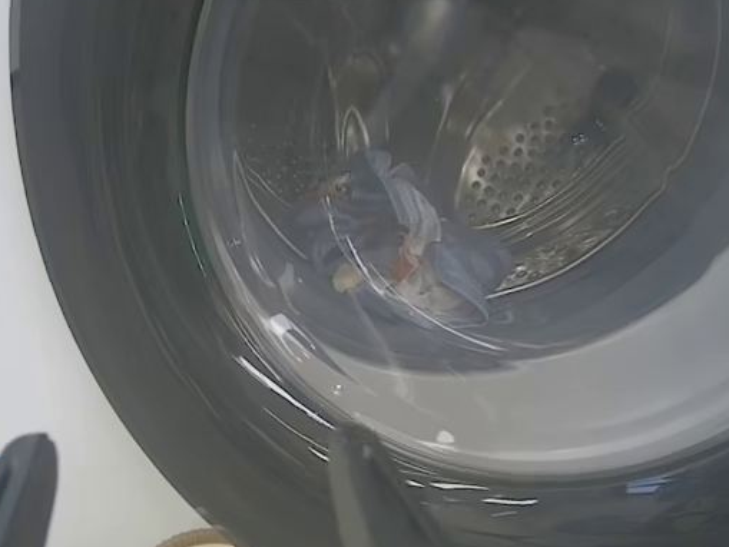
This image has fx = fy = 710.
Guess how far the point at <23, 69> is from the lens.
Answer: Approx. 32.6 cm
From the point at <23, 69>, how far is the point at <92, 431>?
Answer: Approx. 25.4 cm
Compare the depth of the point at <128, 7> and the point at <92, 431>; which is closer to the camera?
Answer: The point at <128, 7>
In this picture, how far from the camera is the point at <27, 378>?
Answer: Approx. 43.9 cm
